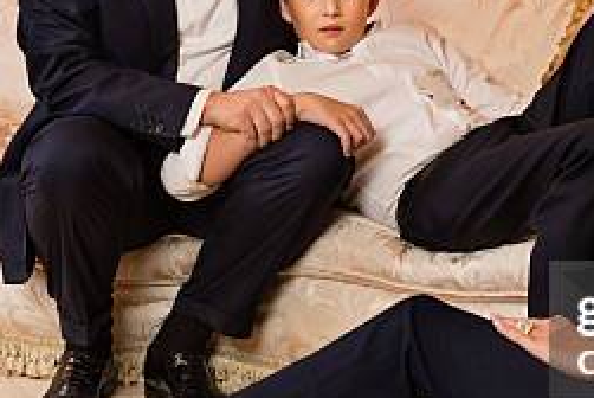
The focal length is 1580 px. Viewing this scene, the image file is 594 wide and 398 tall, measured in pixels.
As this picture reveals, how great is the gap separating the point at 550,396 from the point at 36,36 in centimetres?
162

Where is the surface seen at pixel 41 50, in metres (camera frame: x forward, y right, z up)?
(3.07, -0.49, 0.28)

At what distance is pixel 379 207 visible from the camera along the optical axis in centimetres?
292

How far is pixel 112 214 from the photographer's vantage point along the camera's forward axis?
9.72 feet

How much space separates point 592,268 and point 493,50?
1191 mm

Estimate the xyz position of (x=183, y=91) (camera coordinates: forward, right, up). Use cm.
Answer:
(290, -21, 20)

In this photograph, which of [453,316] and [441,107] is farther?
[441,107]

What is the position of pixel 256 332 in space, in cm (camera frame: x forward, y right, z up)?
(305, -8, -26)

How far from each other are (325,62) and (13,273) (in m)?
0.71

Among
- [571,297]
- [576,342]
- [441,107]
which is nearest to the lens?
[576,342]

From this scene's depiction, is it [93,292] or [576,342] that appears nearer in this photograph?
[576,342]

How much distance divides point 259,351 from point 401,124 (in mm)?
525

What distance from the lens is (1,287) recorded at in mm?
3312

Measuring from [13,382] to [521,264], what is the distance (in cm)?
118

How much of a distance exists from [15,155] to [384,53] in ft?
2.43

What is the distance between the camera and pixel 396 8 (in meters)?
3.57

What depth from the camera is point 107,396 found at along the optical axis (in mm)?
3149

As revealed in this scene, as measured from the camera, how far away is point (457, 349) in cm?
181

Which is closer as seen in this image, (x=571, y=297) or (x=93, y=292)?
(x=571, y=297)

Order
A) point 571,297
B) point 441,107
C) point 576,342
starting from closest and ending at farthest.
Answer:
point 576,342
point 571,297
point 441,107

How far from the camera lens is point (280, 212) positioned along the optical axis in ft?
9.43

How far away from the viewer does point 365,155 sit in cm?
294

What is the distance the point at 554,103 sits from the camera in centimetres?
278
